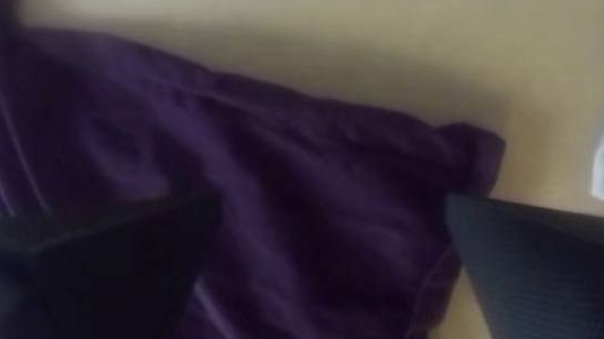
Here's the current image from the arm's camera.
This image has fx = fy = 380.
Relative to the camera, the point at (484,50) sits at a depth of 150 millimetres.
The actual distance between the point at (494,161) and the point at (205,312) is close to 172 millimetres.
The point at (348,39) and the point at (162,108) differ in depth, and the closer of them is the point at (348,39).
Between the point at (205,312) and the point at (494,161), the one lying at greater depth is the point at (205,312).
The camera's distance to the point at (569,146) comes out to 145 millimetres.
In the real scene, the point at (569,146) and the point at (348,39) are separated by 118 millimetres, point to point.
